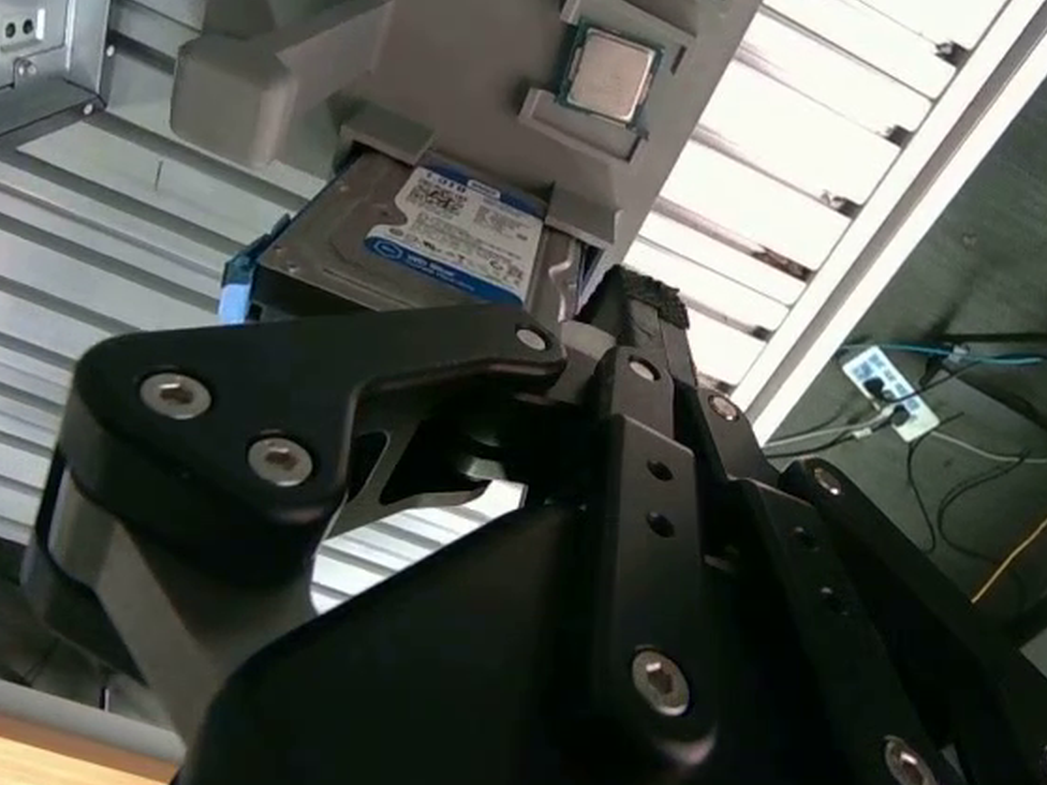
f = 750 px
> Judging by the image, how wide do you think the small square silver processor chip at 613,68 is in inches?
1.3 inches
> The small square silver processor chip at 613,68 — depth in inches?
12.5 inches
